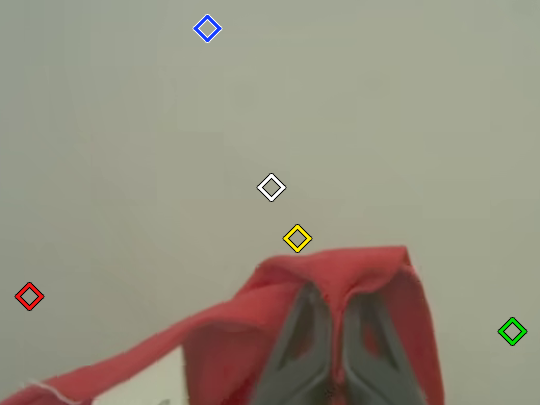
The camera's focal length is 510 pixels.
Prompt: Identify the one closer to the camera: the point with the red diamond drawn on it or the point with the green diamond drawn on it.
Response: point with the green diamond drawn on it

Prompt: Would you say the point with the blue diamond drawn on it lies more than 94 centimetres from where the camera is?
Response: no

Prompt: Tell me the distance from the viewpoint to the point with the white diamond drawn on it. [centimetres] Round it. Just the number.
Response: 39

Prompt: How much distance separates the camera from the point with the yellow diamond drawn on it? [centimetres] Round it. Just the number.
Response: 40

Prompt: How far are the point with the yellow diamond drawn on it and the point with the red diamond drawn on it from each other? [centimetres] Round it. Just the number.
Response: 24

